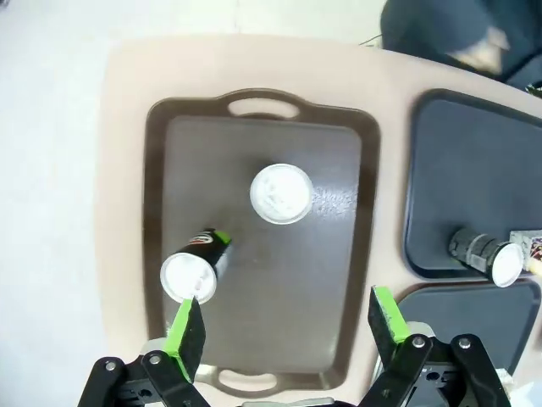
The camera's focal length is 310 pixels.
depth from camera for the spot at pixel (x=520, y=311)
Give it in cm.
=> 40.5 cm.
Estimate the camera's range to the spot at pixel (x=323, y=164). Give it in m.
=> 0.372 m.
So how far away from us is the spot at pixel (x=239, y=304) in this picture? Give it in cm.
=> 39.8 cm.
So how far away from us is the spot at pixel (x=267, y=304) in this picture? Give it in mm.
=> 398 mm.
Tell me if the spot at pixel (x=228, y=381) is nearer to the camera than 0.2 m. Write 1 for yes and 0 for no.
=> 0
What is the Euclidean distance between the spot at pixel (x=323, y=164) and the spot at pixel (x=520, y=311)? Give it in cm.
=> 46.2 cm.
